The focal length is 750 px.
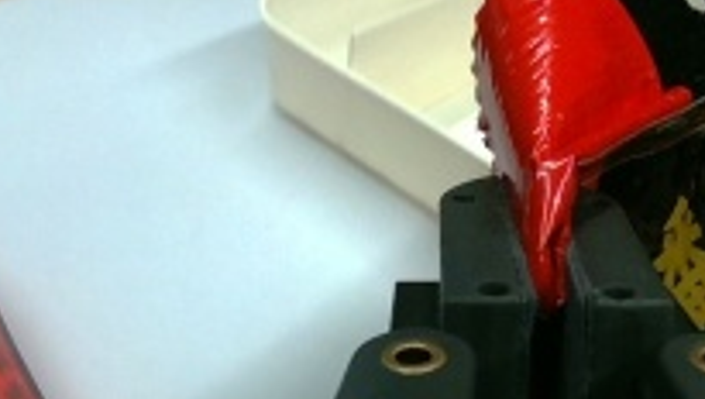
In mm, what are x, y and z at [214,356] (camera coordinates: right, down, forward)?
(-48, 56, 270)

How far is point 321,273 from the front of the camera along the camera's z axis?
0.30 meters

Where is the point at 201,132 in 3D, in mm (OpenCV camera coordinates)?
(-67, -30, 361)

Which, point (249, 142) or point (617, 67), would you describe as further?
point (249, 142)

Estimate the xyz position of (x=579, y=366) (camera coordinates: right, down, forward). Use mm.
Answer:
(25, 19, 79)

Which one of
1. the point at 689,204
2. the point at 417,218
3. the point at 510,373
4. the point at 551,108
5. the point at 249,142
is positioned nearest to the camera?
the point at 510,373

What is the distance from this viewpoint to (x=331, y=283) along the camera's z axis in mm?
300

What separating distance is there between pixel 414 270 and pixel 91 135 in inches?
6.06

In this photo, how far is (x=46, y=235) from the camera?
305 mm

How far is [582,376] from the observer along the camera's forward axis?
0.259 feet

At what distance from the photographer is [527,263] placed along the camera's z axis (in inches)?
3.60

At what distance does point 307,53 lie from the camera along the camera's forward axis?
12.84 inches

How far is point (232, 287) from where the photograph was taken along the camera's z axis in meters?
0.29

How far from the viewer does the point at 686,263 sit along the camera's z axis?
5.38 inches

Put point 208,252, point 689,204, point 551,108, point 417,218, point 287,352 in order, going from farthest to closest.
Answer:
point 417,218 → point 208,252 → point 287,352 → point 689,204 → point 551,108

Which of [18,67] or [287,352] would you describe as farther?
[18,67]

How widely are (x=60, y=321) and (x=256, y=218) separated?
8.5 centimetres

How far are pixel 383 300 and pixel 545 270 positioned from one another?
0.678ft

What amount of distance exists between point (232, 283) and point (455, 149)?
0.10 meters

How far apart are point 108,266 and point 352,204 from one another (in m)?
0.10

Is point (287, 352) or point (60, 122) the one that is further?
point (60, 122)

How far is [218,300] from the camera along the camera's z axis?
0.29 metres
